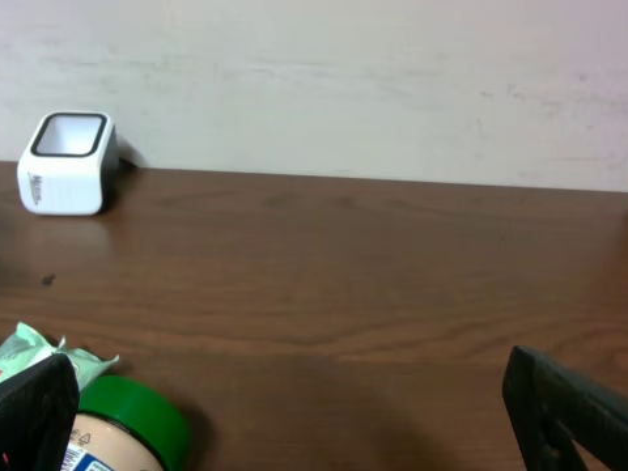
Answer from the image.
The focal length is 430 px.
how much further back is point (469, 192) compared to point (158, 261)
7.9 inches
Which has more distance from the camera: point (267, 293) or point (471, 102)?
Point (471, 102)
Measure the straight-line distance from point (111, 452) to point (475, 336).
11.2 inches
i need the depth for point (435, 135)
23.2 inches
How far does point (111, 452) lie from the point of view of this shot?
7.1 inches
Find out if point (475, 336) is farther than 30 inches from the camera
(Y/N)
N
So how far is point (158, 261) from point (471, 102)?
17.4 inches
